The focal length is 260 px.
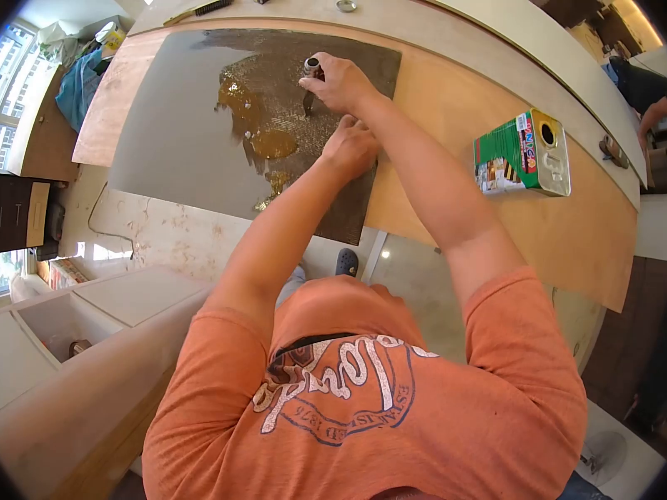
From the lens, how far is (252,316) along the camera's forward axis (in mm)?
238

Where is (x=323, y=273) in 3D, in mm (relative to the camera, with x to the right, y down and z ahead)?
(-49, 113, 1244)

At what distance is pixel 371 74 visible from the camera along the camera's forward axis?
493 mm

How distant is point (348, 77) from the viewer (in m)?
0.29

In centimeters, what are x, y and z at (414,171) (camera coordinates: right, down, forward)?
(9.3, -9.1, 27.6)

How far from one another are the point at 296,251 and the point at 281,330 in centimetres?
15.3

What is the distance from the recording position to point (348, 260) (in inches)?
50.02

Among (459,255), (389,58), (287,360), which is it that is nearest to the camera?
(459,255)

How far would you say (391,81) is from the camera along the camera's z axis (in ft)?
1.63

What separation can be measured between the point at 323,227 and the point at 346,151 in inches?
7.37

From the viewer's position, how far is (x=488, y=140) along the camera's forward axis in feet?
1.54

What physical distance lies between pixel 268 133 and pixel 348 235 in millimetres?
277

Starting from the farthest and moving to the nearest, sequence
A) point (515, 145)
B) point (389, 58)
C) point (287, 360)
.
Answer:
point (389, 58) > point (515, 145) > point (287, 360)

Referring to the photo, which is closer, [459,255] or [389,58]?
[459,255]

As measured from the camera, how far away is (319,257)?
51.73 inches

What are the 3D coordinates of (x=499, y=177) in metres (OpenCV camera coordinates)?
(0.348, -0.154, 0.442)

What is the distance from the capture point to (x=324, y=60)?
11.60 inches

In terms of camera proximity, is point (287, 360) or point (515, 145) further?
point (515, 145)

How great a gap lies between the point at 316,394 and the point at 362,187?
39.5 cm

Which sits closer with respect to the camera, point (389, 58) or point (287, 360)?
point (287, 360)

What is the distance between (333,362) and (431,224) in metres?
0.20

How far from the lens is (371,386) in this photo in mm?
249

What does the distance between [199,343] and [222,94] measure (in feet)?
1.79
